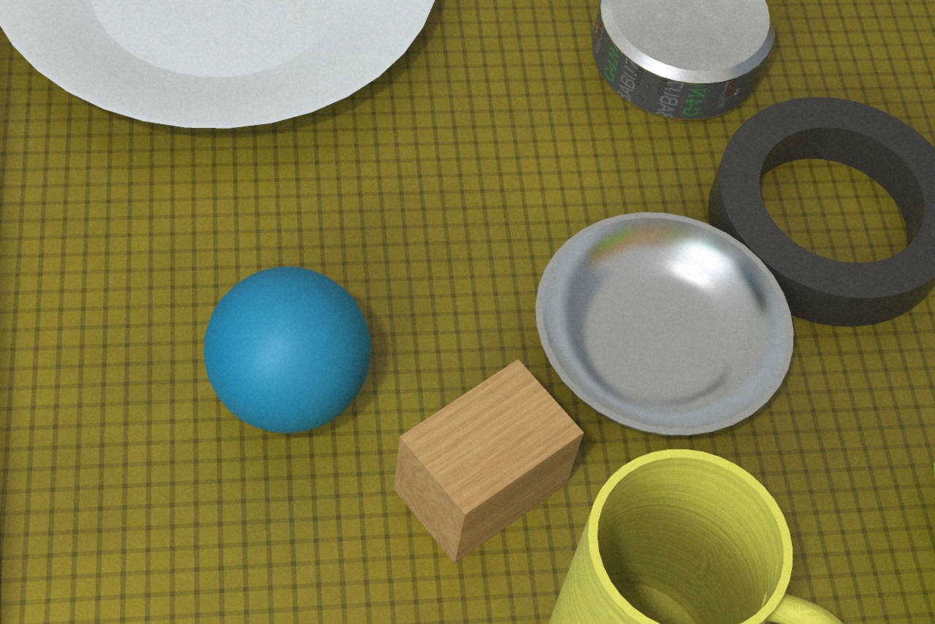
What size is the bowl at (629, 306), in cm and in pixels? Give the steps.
Real size ~ 11.0 cm
Endpoints: (547, 265), (781, 382)
Size in the image = sqrt((781 - 547)**2 + (382 - 265)**2) = 262 px
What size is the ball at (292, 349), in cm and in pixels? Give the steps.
Real size ~ 6.5 cm
Endpoints: (204, 349), (370, 349)
Size in the image = 370 - 204 = 166 px
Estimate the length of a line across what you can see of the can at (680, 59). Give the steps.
Real size ~ 8.1 cm
Endpoints: (594, 59), (766, 59)
Size in the image = 766 - 594 = 172 px
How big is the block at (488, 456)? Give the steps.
Real size ~ 7.4 cm
Endpoints: (412, 510), (560, 406)
Size in the image = sqrt((560 - 412)**2 + (510 - 406)**2) = 181 px
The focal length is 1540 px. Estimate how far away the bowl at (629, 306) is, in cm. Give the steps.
Depth = focal length * real size / size in the image = 1540 * 11.0 / 262 = 64.7 cm
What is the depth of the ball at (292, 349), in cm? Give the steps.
Depth = focal length * real size / size in the image = 1540 * 6.5 / 166 = 60.3 cm
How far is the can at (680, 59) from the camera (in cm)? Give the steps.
Depth = focal length * real size / size in the image = 1540 * 8.1 / 172 = 72.5 cm
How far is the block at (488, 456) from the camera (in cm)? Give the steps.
Depth = focal length * real size / size in the image = 1540 * 7.4 / 181 = 63.0 cm
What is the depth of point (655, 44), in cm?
72.0
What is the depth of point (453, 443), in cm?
58.7
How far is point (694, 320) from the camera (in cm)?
67.8
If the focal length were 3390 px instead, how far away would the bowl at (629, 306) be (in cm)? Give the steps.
Depth = focal length * real size / size in the image = 3390 * 11.0 / 262 = 142.3 cm
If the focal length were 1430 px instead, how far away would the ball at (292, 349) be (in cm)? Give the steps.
Depth = focal length * real size / size in the image = 1430 * 6.5 / 166 = 56.0 cm
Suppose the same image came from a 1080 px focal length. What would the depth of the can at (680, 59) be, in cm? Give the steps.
Depth = focal length * real size / size in the image = 1080 * 8.1 / 172 = 50.9 cm
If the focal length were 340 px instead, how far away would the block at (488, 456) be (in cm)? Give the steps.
Depth = focal length * real size / size in the image = 340 * 7.4 / 181 = 13.9 cm
